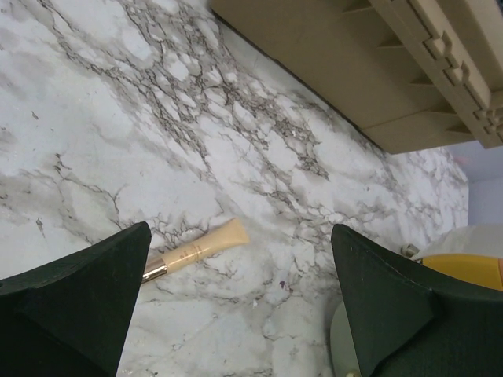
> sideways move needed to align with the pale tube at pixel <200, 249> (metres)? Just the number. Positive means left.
0.043
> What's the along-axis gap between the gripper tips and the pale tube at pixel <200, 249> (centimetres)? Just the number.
6.2
